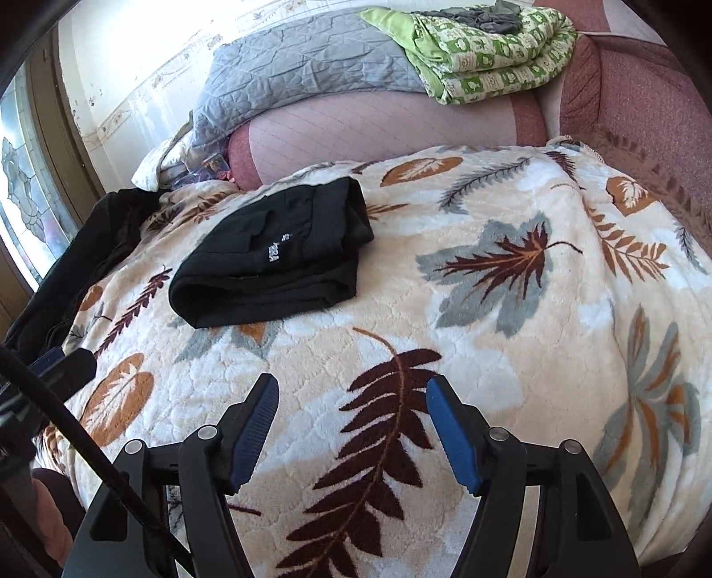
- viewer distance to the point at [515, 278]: 191 millimetres.
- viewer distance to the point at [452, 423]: 83 millimetres.
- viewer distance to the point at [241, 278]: 220 millimetres.
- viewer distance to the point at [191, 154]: 570 millimetres.
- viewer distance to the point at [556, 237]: 191 millimetres.
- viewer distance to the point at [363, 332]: 194 millimetres.
